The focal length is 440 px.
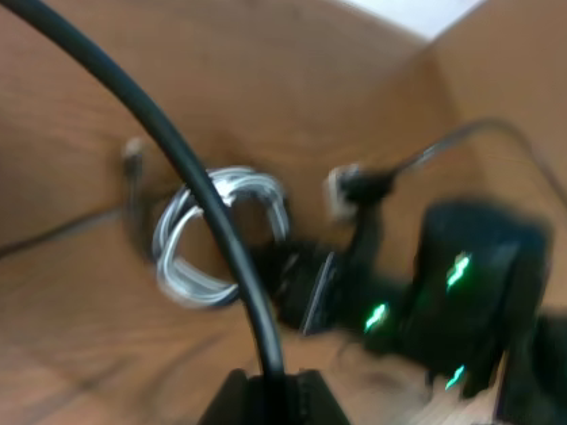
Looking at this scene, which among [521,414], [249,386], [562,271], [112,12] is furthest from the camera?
[562,271]

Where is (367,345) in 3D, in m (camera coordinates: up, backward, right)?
(-0.092, -0.301, 0.058)

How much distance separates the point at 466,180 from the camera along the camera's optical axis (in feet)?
2.716

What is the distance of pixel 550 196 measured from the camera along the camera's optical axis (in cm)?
79.9

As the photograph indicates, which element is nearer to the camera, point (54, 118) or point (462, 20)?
point (54, 118)

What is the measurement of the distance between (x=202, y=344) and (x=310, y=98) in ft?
1.233

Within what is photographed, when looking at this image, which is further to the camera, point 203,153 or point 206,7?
point 206,7

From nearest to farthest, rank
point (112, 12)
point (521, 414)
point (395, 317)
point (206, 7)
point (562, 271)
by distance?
1. point (521, 414)
2. point (395, 317)
3. point (112, 12)
4. point (206, 7)
5. point (562, 271)

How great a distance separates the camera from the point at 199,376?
1.214 ft

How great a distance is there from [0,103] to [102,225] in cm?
12.5

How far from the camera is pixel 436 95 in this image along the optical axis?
2.898 feet

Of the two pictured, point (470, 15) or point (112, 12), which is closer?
point (112, 12)

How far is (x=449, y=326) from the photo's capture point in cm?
26.1

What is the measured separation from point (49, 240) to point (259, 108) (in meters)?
0.294

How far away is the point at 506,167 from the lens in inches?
33.75

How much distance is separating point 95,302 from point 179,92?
240 mm

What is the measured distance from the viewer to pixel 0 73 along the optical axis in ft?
1.173

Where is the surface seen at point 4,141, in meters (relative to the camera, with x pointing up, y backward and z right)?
(0.056, -0.340, -0.219)

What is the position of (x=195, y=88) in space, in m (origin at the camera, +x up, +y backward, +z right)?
(0.136, -0.486, -0.097)

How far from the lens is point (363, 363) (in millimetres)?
493

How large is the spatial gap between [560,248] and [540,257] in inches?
26.39

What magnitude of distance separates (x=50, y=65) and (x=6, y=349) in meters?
0.245

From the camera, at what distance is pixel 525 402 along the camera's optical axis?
0.241 meters
